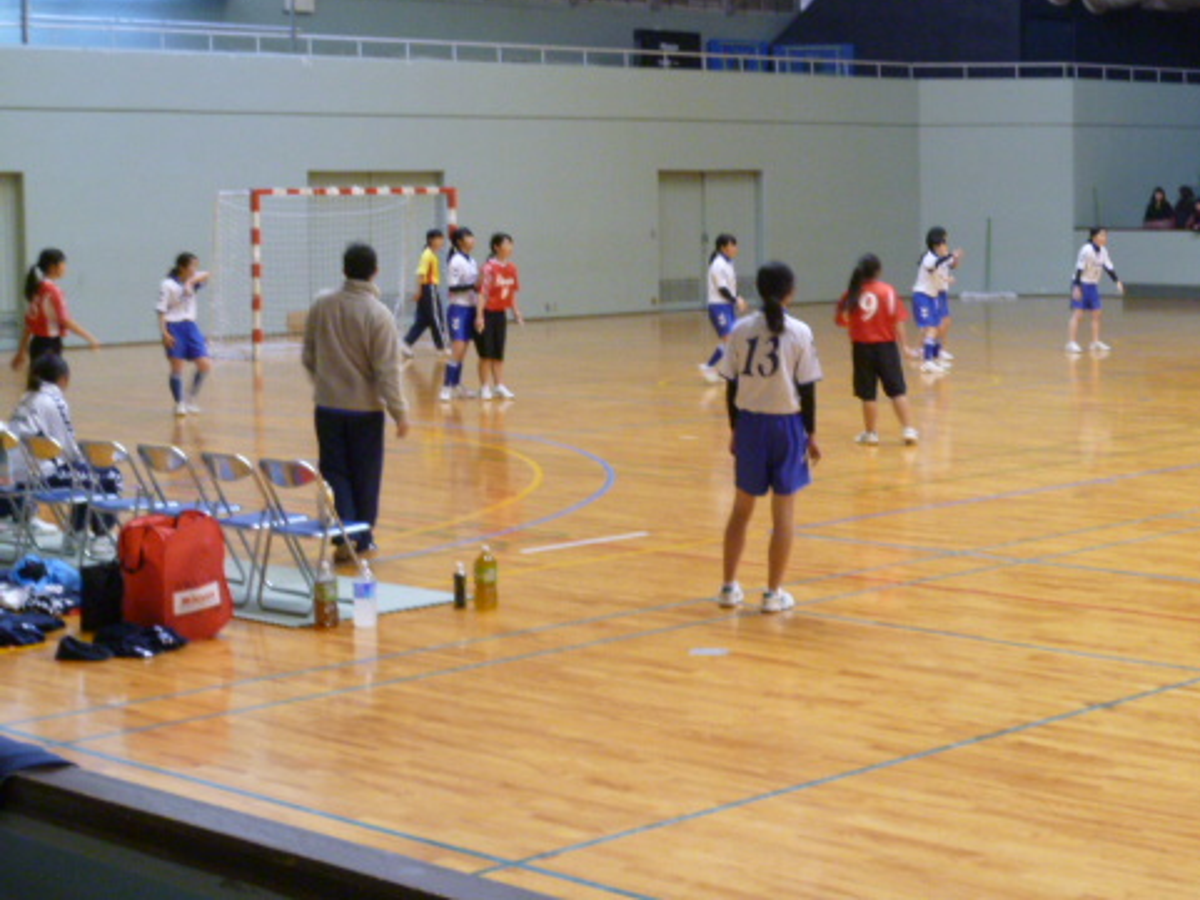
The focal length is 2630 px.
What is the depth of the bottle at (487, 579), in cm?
1278.6
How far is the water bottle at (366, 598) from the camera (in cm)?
1244.0
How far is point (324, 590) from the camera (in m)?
12.250
